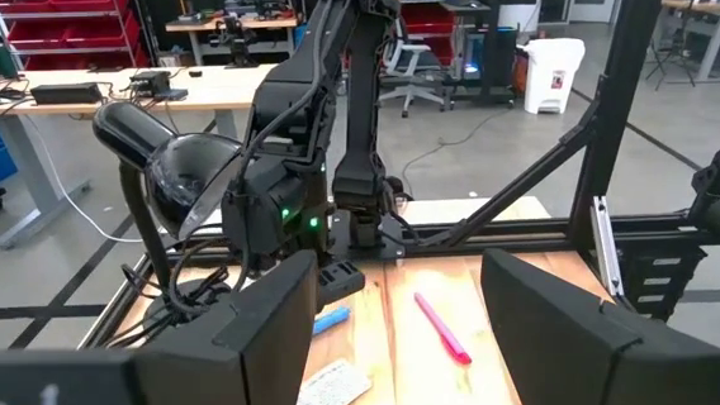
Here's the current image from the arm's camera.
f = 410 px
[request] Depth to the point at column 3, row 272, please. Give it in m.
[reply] 2.070 m from the camera.
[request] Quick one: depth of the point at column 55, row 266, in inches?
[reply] Close to 82.9 in.
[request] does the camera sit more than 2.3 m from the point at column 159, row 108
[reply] No
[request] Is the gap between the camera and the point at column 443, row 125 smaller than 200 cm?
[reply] No
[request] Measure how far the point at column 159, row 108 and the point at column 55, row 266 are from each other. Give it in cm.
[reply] 107.0 cm
